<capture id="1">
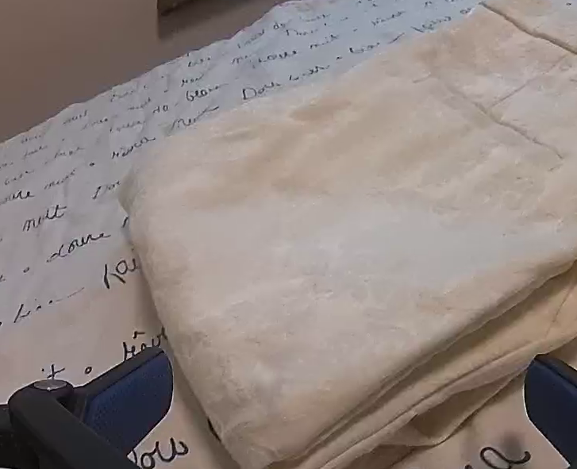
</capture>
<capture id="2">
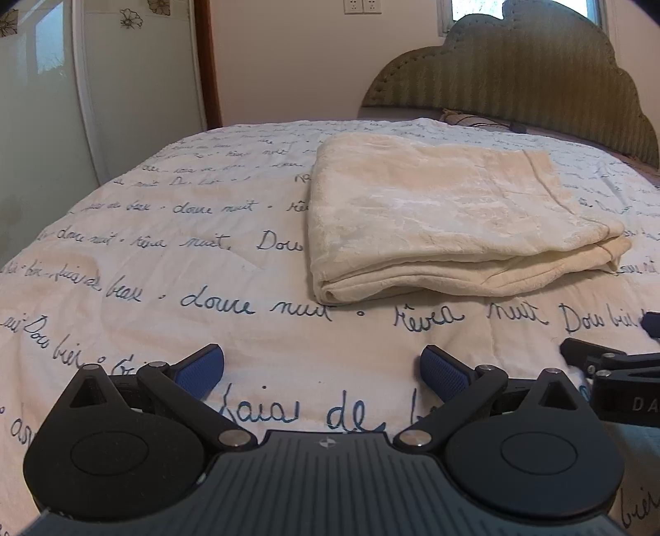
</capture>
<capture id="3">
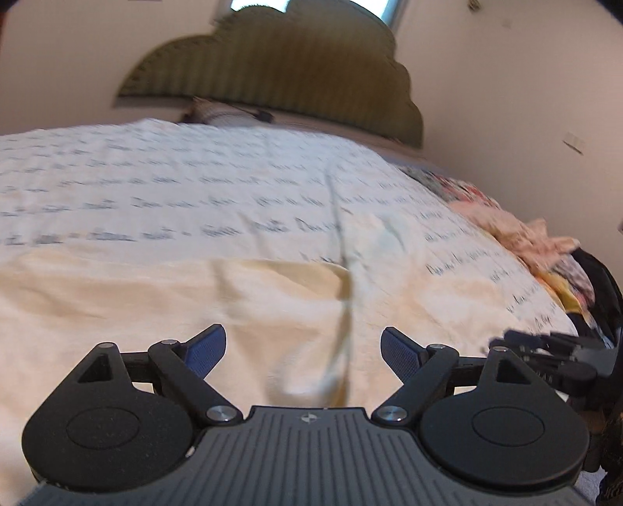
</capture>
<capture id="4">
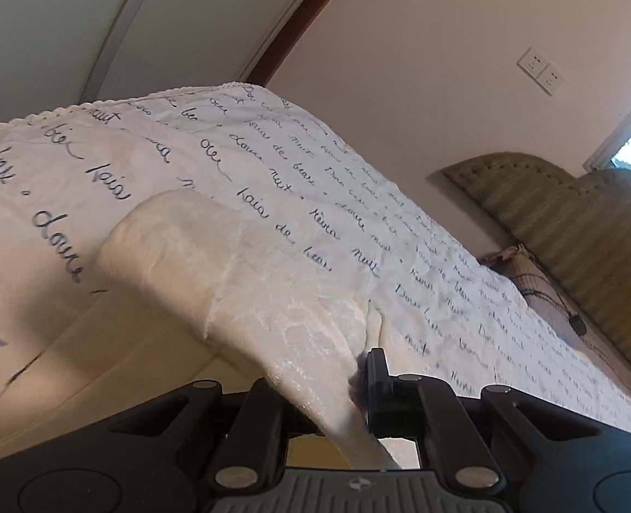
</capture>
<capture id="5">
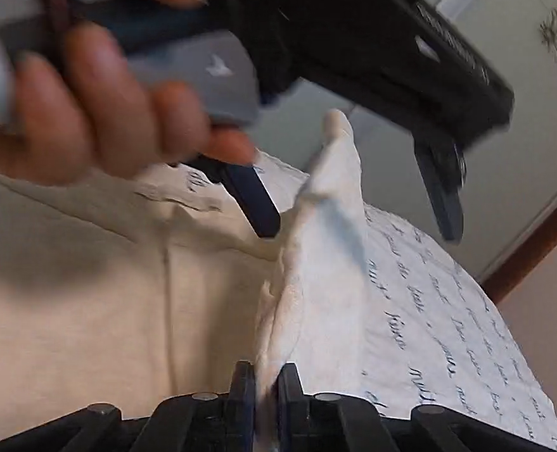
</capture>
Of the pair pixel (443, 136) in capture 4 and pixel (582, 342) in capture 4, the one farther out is pixel (443, 136) in capture 4.
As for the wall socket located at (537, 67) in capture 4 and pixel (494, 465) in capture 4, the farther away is the wall socket located at (537, 67) in capture 4.
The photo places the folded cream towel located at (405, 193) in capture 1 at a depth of 22.7 cm.
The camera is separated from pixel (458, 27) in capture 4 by 122.6 cm.
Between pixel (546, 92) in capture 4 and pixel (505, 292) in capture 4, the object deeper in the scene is pixel (546, 92) in capture 4.
